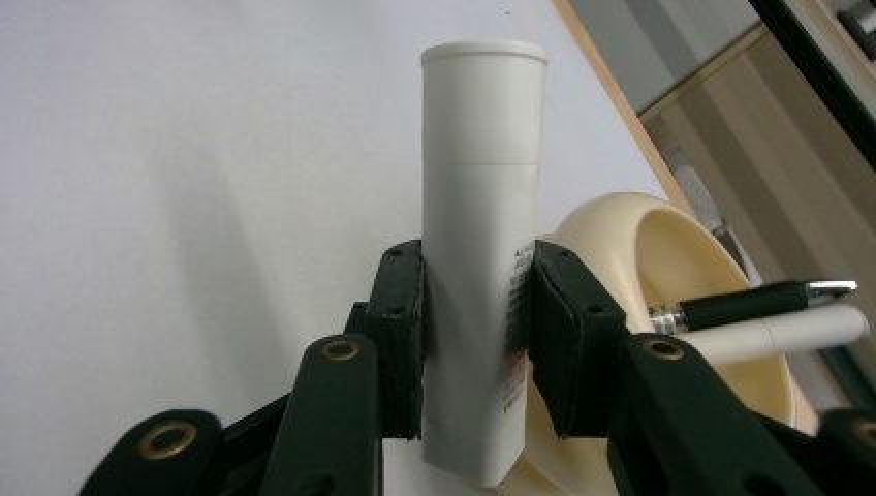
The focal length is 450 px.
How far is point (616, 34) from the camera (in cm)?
143.6
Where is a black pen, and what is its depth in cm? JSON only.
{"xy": [761, 302], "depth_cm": 15.5}
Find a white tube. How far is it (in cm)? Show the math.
Pixel: (480, 257)
Edge pixels: (426, 264), (529, 264)
Apparent size = 529 - 426 = 103 px
Actual size ≈ 2.0 cm
Depth = focal length × actual size / apparent size = 450 × 2.0 / 103 = 8.7 cm
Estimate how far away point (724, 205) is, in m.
1.32
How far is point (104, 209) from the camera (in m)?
0.15
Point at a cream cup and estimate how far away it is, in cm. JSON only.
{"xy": [660, 257], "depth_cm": 18.1}
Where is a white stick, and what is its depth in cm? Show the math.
Pixel: (796, 333)
Edge pixels: (771, 317), (777, 354)
Apparent size = √((777 - 771)² + (354 - 317)²) = 37 px
Actual size ≈ 1.2 cm
Depth = focal length × actual size / apparent size = 450 × 1.2 / 37 = 14.6 cm
